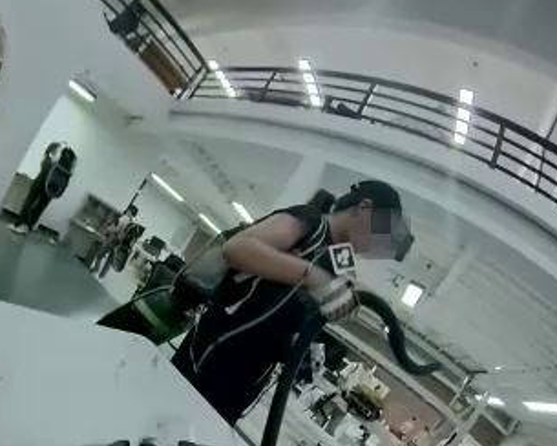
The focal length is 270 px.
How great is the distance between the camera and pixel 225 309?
748 millimetres

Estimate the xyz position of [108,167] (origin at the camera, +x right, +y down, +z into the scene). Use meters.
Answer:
(-2.930, -1.197, 4.529)

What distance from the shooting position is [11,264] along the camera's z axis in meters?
1.716

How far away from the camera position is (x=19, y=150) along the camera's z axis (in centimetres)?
131.9

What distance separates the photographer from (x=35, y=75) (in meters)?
1.313

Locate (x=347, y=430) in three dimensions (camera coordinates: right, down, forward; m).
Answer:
(0.801, 1.788, 2.238)

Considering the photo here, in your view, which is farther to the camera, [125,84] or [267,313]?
[125,84]

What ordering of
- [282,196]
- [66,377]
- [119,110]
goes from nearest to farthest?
1. [66,377]
2. [282,196]
3. [119,110]

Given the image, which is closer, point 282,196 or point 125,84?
point 282,196

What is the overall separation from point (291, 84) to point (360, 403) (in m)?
3.626

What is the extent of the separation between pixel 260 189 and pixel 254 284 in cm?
425.6

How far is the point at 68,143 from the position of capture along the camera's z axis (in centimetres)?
371.6

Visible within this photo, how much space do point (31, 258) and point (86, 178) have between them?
7.808 ft

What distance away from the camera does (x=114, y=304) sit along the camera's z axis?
275.2 cm

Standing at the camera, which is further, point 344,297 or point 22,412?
point 344,297

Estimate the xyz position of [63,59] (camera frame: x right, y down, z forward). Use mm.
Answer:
(-1243, -1212, 1449)

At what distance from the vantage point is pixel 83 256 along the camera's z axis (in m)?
4.269

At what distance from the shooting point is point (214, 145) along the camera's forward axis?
3.970 m

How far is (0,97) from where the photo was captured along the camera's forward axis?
114.4 cm

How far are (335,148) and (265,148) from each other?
0.789 metres

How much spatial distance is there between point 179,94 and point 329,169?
2.819 meters

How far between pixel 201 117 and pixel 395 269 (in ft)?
10.923

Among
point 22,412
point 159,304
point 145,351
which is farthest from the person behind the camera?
point 159,304
